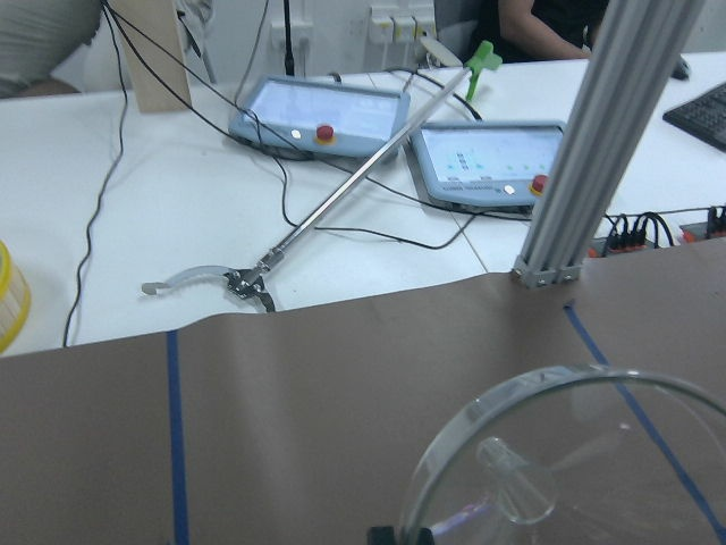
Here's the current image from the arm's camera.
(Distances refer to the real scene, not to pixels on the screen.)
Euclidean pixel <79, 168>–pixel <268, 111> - 12.7 inches
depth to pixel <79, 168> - 33.2 inches
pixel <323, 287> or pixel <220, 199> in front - Pixel <323, 287>
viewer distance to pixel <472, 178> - 32.8 inches
